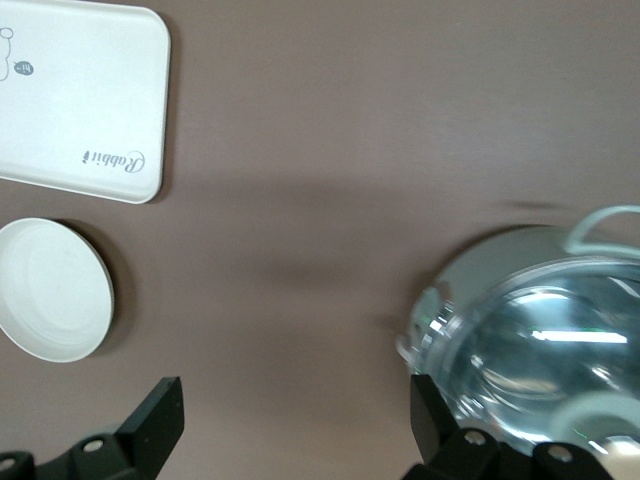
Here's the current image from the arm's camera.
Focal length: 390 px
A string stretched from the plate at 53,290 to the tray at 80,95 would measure 269 mm.
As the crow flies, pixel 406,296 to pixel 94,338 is 419 mm.
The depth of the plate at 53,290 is 537 mm.
